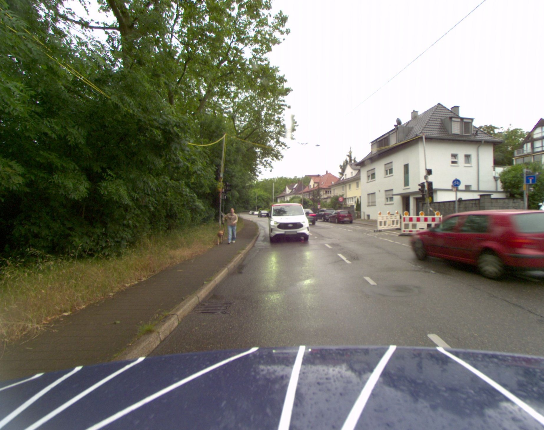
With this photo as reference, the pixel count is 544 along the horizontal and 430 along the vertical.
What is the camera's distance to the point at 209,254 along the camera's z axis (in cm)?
995

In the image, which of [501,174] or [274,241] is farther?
[501,174]

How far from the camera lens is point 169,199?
11.5 meters

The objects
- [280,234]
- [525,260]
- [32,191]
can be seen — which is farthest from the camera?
[280,234]

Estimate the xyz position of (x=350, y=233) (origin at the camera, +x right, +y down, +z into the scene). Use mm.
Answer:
(5158, 1200, 16809)

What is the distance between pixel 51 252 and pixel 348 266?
23.2ft

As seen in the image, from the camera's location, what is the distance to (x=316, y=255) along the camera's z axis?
9570 mm

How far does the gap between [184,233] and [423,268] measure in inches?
347

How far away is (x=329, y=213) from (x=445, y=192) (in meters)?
14.8

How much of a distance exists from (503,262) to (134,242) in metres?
9.96

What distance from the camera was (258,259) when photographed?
365 inches

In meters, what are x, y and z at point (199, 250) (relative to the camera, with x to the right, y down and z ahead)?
(-2.49, 1.25, 9.82)

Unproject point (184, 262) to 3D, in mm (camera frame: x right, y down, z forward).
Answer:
(-2498, 1378, 8212)

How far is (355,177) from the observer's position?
4859 centimetres

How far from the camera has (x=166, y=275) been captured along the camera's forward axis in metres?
6.91

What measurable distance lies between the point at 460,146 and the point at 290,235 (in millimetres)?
20543

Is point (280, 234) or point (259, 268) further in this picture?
point (280, 234)

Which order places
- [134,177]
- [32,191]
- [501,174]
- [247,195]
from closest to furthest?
[32,191] → [134,177] → [501,174] → [247,195]

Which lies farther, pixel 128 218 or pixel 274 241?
pixel 274 241

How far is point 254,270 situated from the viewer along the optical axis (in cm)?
782

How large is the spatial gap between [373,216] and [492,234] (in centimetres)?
2765

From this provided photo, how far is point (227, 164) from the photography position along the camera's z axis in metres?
17.5

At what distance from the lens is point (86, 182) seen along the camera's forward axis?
271 inches
